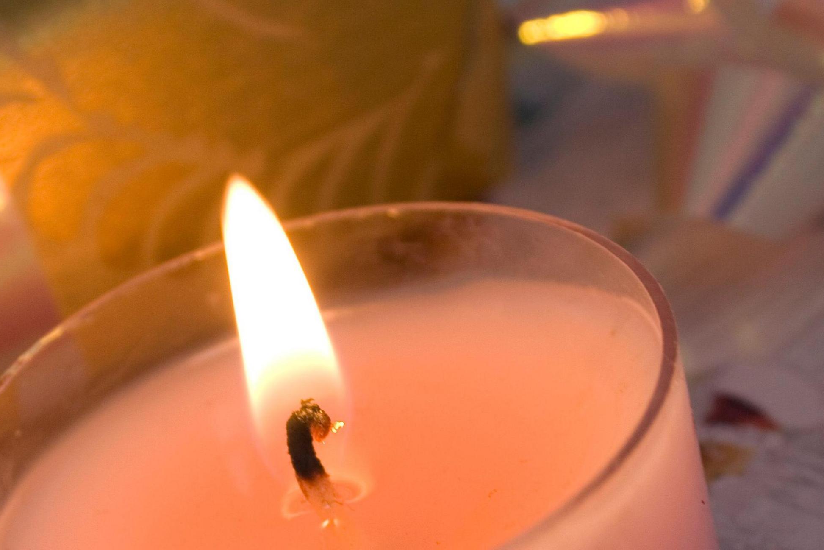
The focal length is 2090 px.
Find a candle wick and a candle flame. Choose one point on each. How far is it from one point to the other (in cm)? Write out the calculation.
Candle wick: at (307, 458), depth ≈ 10.7 cm
Candle flame: at (276, 322), depth ≈ 11.7 cm
Gap across the image ≈ 0.8 cm
Depth gap = 11.7 − 10.7 = 1.0 cm
Distance = √(gap across the image² + depth gap²) = √(0.8² + 1.0²) = 1.3 cm
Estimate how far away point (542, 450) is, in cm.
11.5
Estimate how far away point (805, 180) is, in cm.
15.6
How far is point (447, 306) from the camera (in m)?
0.131
